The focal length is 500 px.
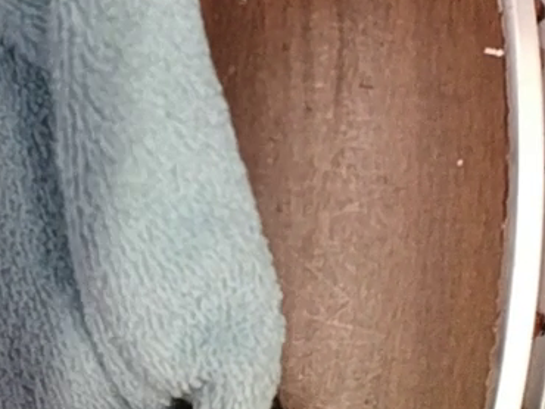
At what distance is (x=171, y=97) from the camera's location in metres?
0.078

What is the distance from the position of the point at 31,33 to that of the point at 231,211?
0.048 m

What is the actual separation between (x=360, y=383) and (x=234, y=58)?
8.1cm

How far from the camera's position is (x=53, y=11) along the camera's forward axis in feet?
0.230

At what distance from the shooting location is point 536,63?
12.3cm

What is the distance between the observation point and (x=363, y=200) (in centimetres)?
11.2

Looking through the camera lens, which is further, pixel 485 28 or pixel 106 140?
pixel 485 28

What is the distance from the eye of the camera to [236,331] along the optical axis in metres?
0.080

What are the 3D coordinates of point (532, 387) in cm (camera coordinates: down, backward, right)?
(5.2, -12.1, 7.3)

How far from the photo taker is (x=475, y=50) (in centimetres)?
12.0

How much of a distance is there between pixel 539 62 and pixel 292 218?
0.085 meters

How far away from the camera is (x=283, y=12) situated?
11.0cm

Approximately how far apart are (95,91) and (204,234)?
0.029 meters

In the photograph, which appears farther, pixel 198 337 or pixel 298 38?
pixel 298 38

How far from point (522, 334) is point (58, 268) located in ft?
0.376

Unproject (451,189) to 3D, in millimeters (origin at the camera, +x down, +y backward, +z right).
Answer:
(-3, -117, 44)

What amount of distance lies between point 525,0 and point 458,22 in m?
0.027

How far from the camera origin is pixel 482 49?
120mm

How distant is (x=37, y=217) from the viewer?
0.281ft

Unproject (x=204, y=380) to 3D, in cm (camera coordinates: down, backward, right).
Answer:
(2.9, -7.8, -1.1)
